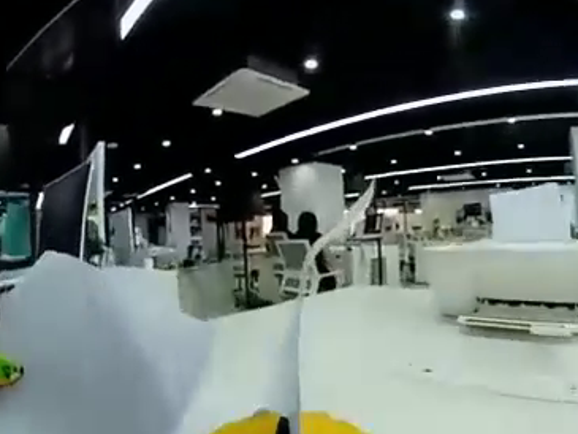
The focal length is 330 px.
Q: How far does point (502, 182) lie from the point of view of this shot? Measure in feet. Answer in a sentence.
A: From the lens, point (502, 182) is about 16.8 ft away.
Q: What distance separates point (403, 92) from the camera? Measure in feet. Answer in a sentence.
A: Judging by eye, point (403, 92) is 13.2 ft from the camera.
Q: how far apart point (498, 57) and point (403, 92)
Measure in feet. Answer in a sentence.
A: Point (498, 57) and point (403, 92) are 4.6 ft apart.
